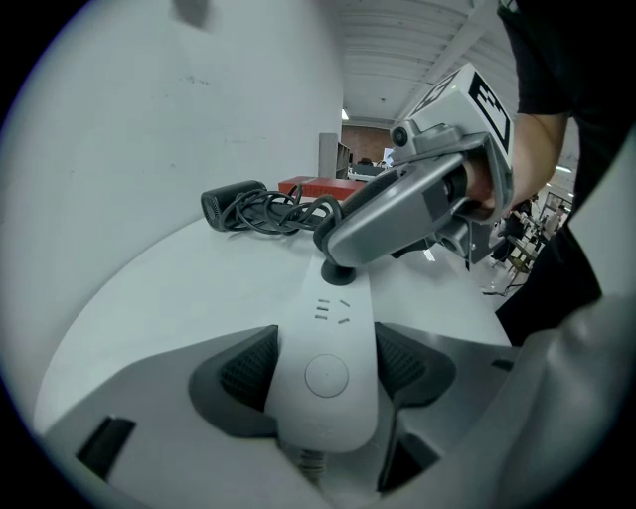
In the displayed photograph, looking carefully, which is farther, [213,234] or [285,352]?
[213,234]

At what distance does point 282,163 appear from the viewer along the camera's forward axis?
0.589 meters

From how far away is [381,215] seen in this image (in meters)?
0.074

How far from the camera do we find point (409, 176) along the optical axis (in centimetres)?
7.6

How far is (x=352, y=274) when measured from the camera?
0.120 meters

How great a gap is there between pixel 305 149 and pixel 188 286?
2.992 ft

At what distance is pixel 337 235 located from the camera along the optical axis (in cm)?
8.6

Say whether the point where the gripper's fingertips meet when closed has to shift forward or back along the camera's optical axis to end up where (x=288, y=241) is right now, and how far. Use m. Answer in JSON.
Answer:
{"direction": "forward", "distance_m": 0.110}

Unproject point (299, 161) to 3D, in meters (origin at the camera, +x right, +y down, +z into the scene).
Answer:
(-0.106, -0.505, 0.739)

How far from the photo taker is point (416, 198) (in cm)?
6.7

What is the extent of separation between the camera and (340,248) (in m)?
0.088

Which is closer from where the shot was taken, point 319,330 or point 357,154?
point 319,330

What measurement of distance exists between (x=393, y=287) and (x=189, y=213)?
15.86 inches

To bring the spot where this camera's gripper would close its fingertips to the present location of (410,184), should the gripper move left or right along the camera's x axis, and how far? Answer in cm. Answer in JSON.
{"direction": "right", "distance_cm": 4.1}

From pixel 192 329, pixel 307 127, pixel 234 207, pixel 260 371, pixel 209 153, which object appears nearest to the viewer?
pixel 260 371

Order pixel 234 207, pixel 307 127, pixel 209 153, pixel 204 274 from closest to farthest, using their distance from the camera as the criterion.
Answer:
pixel 204 274 → pixel 234 207 → pixel 209 153 → pixel 307 127

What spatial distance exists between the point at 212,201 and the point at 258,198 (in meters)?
0.080

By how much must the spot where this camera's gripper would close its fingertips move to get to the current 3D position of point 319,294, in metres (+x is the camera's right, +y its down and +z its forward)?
(-0.008, -0.023, 0.000)

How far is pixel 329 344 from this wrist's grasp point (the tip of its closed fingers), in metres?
0.022

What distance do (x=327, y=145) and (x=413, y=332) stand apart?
1208 millimetres

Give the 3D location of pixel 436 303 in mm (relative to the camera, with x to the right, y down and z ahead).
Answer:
(123, 52, 129)

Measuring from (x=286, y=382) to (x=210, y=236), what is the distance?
10.08 inches

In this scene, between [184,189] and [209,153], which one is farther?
[209,153]

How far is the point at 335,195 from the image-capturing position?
0.402 m

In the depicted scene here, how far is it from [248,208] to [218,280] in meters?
0.113

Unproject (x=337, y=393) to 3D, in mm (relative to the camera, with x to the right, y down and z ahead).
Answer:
(10, 78, 66)

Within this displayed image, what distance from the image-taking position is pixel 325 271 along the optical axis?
120 mm
